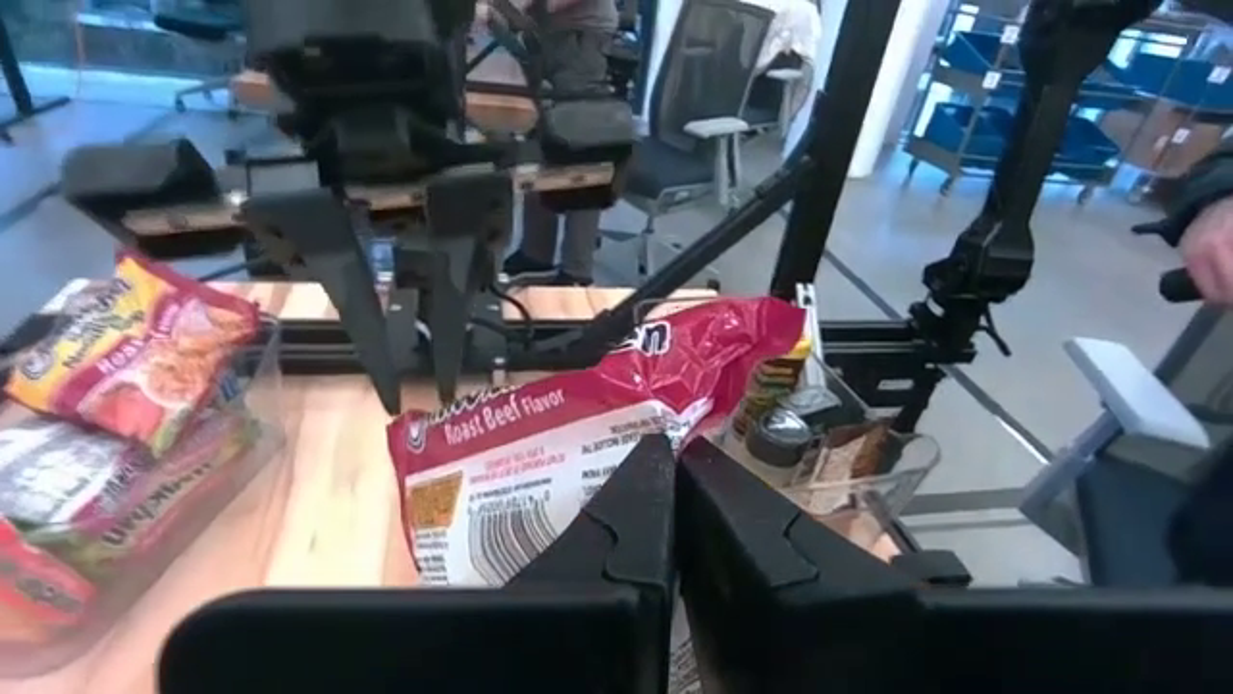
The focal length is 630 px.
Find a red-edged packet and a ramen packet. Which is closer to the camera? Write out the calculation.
Red-edged packet: at (515, 452), depth ≈ 12.1 cm
Ramen packet: at (126, 367), depth ≈ 39.1 cm
Depths: 12.1 < 39.1
Answer: red-edged packet
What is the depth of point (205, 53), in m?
3.965
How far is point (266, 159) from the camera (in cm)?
20.3
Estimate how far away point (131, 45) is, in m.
3.905
